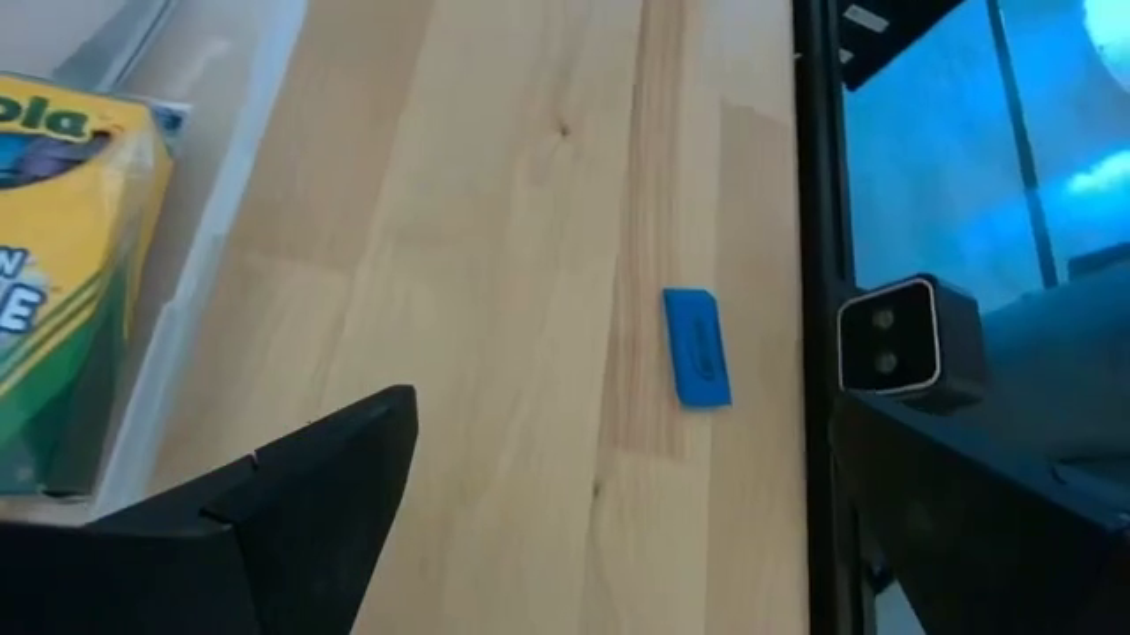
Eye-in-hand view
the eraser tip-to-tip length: 0.050m
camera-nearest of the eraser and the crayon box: the crayon box
